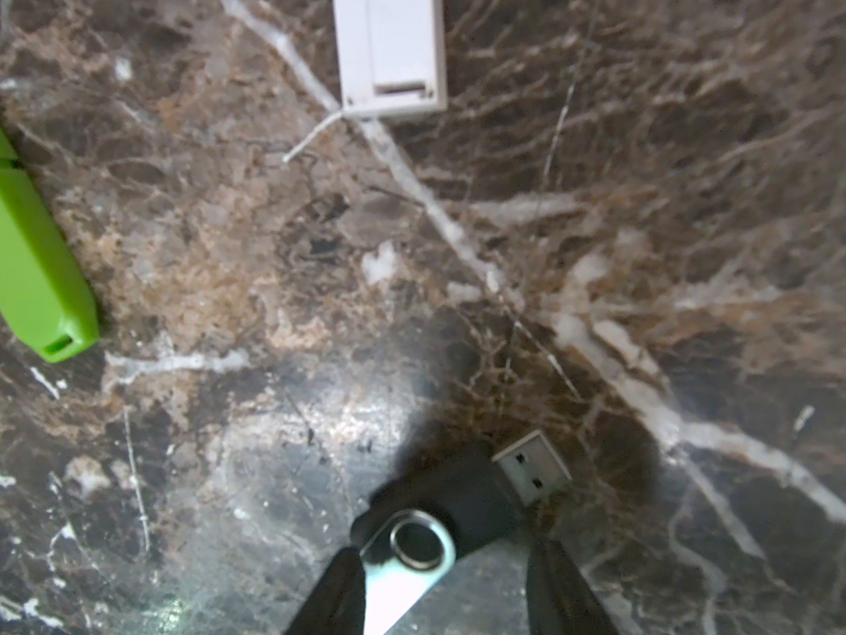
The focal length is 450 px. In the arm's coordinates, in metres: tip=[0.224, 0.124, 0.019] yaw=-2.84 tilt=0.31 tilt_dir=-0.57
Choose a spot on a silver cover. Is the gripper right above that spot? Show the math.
Silver cover: pixel (400, 591)
Spot straight below the gripper: (451, 567)
Offset right in the image ≈ -0.011 m
Offset up in the image ≈ -0.007 m
Image right, in the arm's axes = (cos(yaw), sin(yaw)) = (cos(-2.84), sin(-2.84)) = (-0.955, -0.297)
Image up, in the arm's axes = (-sin(yaw), cos(yaw)) = (0.297, -0.955)
Move = offset right × image right + offset up × image up = -0.011 × (-0.955, -0.297) + (-0.007) × (0.297, -0.955) = (0.008, 0.010) m
Target = tip + move = (0.224, 0.124) + (0.008, 0.010) = (0.232, 0.134) m
Distance to move = √(0.008² + 0.010²) = 0.013 m
Lined up (within 0.02 m)? 0.013 < 0.02, so yes
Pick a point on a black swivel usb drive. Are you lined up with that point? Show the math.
Black swivel usb drive: pixel (469, 504)
Spot straight below the gripper: (451, 567)
Offset right in the image ≈ 0.004 m
Offset up in the image ≈ 0.013 m
Image right, in the arm's axes = (cos(yaw), sin(yaw)) = (cos(-2.84), sin(-2.84)) = (-0.955, -0.297)
Image up, in the arm's axes = (-sin(yaw), cos(yaw)) = (0.297, -0.955)
Move = offset right × image right + offset up × image up = 0.004 × (-0.955, -0.297) + 0.013 × (0.297, -0.955) = (0.000, -0.014) m
Target = tip + move = (0.224, 0.124) + (0.000, -0.014) = (0.224, 0.110) m
Distance to move = √(0.000² + (-0.014)²) = 0.014 m
Lined up (within 0.02 m)? 0.014 < 0.02, so yes
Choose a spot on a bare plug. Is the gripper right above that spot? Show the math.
Bare plug: pixel (531, 466)
Spot straight below the gripper: (451, 567)
Offset right in the image ≈ 0.015 m
Offset up in the image ≈ 0.019 m
Image right, in the arm's axes = (cos(yaw), sin(yaw)) = (cos(-2.84), sin(-2.84)) = (-0.955, -0.297)
Image up, in the arm's axes = (-sin(yaw), cos(yaw)) = (0.297, -0.955)
Move = offset right × image right + offset up × image up = 0.015 × (-0.955, -0.297) + 0.019 × (0.297, -0.955) = (-0.009, -0.023) m
Target = tip + move = (0.224, 0.124) + (-0.009, -0.023) = (0.215, 0.101) m
Distance to move = √((-0.009)² + (-0.023)²) = 0.025 m
Lined up (within 0.02 m)? 0.025 ≥ 0.02, so no
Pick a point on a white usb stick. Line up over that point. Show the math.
White usb stick: pixel (390, 14)
Spot straight below the gripper: (451, 567)
Offset right in the image ≈ -0.011 m
Offset up in the image ≈ 0.100 m
Image right, in the arm's axes = (cos(yaw), sin(yaw)) = (cos(-2.84), sin(-2.84)) = (-0.955, -0.297)
Image up, in the arm's axes = (-sin(yaw), cos(yaw)) = (0.297, -0.955)
Move = offset right × image right + offset up × image up = -0.011 × (-0.955, -0.297) + 0.100 × (0.297, -0.955) = (0.040, -0.092) m
Target = tip + move = (0.224, 0.124) + (0.040, -0.092) = (0.264, 0.032) m
Distance to move = √(0.040² + (-0.092)²) = 0.100 m
Lined up already (within 0.02 m)? 0.100 ≥ 0.02, so no
